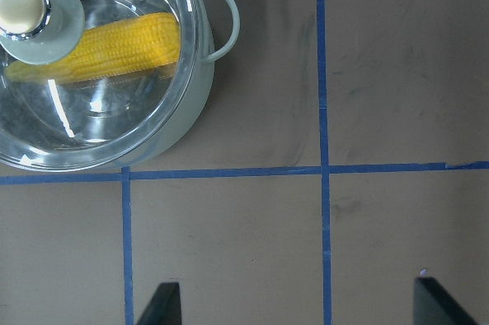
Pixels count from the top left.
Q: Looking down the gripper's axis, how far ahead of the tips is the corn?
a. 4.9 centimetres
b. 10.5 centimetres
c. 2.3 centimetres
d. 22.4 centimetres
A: d.
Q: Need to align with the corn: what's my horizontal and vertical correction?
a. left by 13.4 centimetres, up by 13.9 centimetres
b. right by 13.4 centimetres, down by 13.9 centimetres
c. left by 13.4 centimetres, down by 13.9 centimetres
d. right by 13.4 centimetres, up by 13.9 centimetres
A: a.
